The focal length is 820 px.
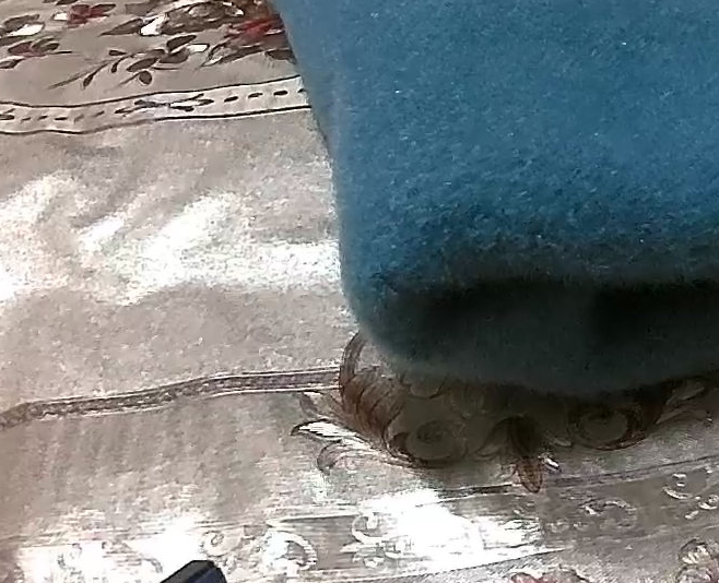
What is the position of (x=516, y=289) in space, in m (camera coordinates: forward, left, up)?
(0.167, -0.032, 0.000)

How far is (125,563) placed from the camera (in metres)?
0.175

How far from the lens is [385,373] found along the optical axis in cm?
20.9

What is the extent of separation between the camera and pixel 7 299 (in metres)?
0.252

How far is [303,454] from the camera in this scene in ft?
0.629

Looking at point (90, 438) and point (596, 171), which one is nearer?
point (596, 171)

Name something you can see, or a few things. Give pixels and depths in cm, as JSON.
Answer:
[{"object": "teal fuzzy garment", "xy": [645, 118], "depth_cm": 17.7}, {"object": "shiny flowered bedspread", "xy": [33, 282], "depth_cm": 25.7}]

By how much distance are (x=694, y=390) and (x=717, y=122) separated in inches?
2.64

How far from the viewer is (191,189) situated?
281 millimetres

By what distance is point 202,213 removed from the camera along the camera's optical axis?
26.9 centimetres

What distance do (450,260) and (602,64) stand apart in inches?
2.89

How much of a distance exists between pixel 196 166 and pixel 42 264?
0.218ft

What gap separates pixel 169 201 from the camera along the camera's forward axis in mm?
276

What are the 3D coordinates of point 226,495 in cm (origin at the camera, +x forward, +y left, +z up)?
(18.6, 3.2, -4.7)

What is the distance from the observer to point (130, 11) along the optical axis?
452 mm

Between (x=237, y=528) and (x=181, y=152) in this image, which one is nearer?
(x=237, y=528)

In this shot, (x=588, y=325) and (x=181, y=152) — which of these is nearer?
(x=588, y=325)

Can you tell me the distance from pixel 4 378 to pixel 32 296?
35 millimetres
